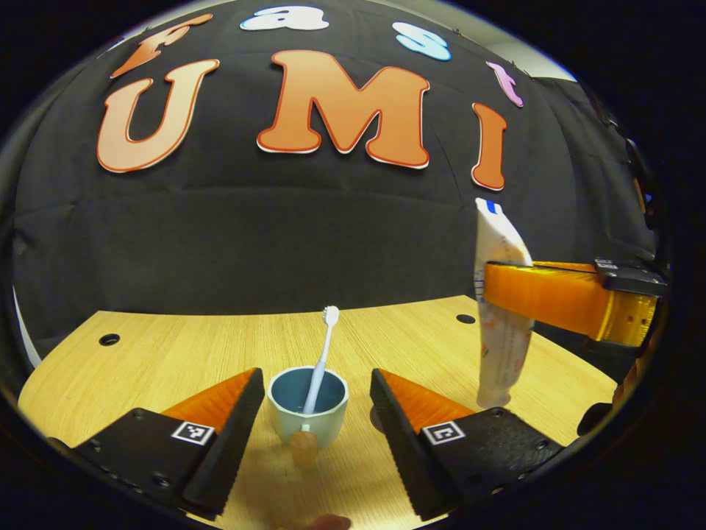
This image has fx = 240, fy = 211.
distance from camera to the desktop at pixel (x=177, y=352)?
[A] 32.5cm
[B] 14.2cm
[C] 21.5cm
A

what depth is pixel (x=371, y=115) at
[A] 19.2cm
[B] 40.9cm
B

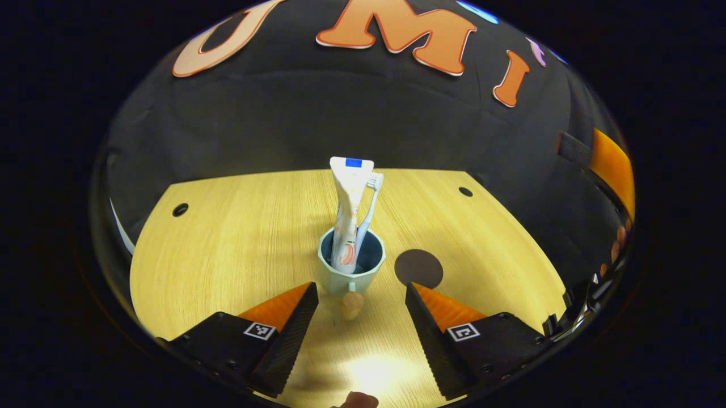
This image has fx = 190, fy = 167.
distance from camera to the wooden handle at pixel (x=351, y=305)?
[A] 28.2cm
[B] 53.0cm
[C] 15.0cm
C

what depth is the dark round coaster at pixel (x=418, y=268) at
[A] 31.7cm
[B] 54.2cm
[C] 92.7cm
A

